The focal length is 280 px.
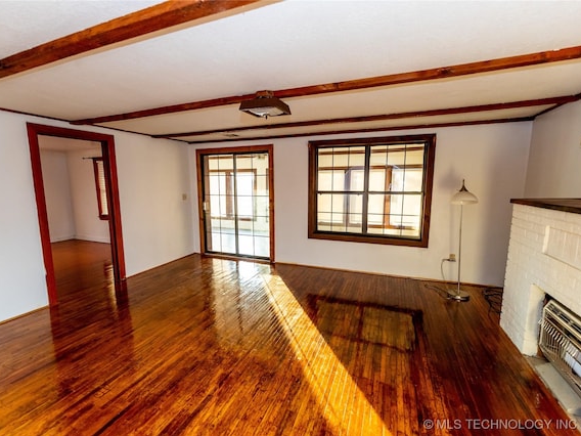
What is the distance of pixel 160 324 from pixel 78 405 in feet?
3.74

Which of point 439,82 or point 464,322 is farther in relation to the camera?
point 464,322

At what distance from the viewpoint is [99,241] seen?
7.22 metres

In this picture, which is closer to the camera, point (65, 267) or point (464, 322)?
point (464, 322)

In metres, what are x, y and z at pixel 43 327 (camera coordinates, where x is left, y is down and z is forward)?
(2.77, 1.22, 3.03)

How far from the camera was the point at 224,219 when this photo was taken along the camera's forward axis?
5.93 meters

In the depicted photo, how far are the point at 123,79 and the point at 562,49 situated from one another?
10.5 ft

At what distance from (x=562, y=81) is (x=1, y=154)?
224 inches

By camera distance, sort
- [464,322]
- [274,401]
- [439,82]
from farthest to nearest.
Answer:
[464,322] > [439,82] > [274,401]

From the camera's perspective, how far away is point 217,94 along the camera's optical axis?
2702 mm

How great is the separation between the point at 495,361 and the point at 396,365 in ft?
2.91

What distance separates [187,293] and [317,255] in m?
2.35

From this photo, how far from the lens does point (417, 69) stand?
219 centimetres

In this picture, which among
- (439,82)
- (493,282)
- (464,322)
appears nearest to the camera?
(439,82)

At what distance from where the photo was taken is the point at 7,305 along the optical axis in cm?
316

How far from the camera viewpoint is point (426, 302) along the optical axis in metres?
3.72

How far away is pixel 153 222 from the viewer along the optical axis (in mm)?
5116

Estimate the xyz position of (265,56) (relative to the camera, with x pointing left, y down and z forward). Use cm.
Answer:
(18, -111, 192)

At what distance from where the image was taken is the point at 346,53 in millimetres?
1904

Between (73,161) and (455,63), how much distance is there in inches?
341

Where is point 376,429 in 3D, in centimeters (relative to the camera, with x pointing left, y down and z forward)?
(-56, 137, 182)

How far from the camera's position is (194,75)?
7.25 ft
